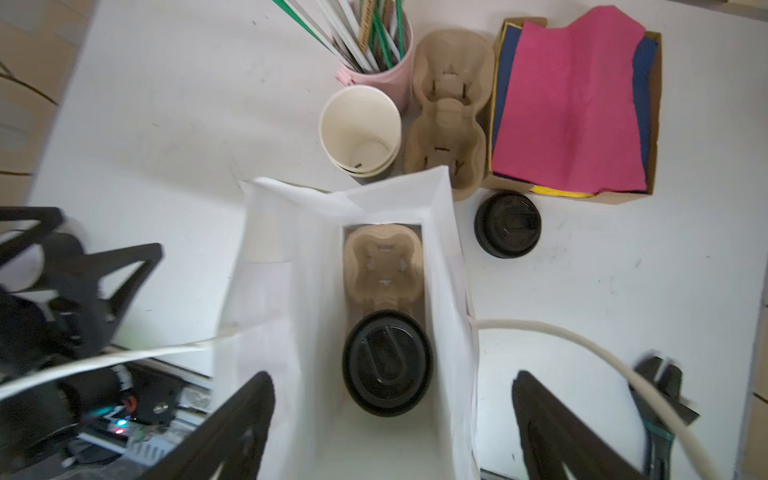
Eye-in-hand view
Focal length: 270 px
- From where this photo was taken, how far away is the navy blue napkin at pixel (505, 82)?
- 36.2 centimetres or so.
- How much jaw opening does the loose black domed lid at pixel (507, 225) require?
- Just about 8.8 centimetres.
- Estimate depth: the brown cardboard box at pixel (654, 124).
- It's 34.3 centimetres away.
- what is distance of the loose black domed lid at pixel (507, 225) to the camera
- I'd estimate 36.6 centimetres.
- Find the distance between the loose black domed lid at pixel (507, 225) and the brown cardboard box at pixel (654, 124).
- It comes to 21.6 centimetres.
